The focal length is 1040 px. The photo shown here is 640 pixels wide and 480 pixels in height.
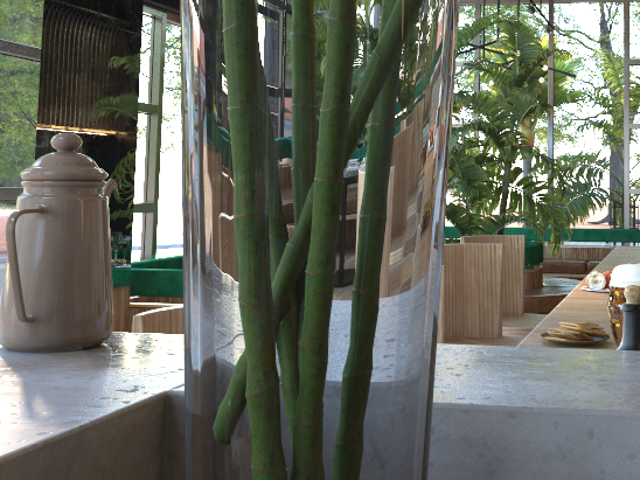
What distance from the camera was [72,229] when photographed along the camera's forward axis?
119 cm

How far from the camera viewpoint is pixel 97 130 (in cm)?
627

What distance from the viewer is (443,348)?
1169 millimetres

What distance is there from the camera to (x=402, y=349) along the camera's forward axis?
68 cm

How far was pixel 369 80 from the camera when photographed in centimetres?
65

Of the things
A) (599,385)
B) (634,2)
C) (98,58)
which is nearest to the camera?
(599,385)

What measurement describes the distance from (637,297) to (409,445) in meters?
0.58

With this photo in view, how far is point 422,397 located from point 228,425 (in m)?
0.12

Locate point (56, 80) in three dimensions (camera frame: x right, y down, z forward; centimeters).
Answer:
(-141, -87, 586)

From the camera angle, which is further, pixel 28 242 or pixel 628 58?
pixel 628 58

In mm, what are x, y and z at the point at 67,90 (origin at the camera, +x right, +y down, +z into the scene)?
(-1374, -832, 5955)

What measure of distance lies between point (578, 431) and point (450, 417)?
4.2 inches

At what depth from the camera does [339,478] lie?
0.67 metres

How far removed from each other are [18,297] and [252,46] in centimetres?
59

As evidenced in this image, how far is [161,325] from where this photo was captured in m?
2.26

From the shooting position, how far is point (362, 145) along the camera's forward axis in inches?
25.7

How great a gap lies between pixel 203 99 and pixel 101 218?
56 centimetres

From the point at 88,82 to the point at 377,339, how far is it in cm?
572

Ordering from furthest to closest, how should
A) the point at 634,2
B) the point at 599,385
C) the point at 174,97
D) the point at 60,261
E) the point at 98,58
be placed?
the point at 634,2, the point at 174,97, the point at 98,58, the point at 60,261, the point at 599,385

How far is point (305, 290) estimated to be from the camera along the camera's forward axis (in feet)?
2.16

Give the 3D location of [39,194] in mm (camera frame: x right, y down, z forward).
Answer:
(-298, -53, 1191)

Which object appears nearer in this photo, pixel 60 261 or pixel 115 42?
pixel 60 261

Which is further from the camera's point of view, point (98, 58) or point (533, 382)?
point (98, 58)
